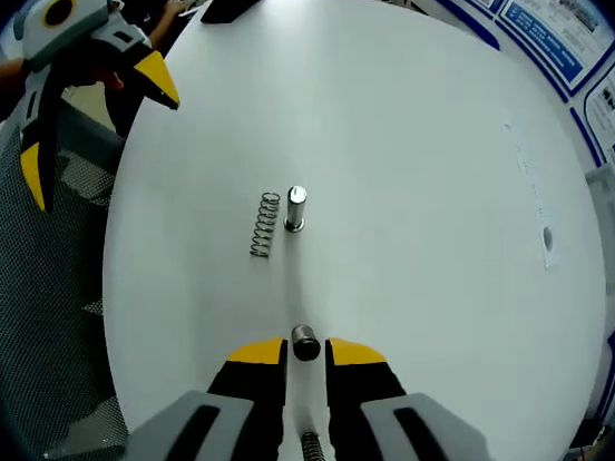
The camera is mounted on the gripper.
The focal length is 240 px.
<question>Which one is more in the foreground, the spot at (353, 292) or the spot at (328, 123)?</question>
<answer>the spot at (353, 292)</answer>
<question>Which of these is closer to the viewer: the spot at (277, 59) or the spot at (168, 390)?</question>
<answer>the spot at (168, 390)</answer>
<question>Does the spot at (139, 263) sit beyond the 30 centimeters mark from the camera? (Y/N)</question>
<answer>N</answer>
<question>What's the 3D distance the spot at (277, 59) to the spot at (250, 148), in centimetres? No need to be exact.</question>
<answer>around 16 centimeters</answer>
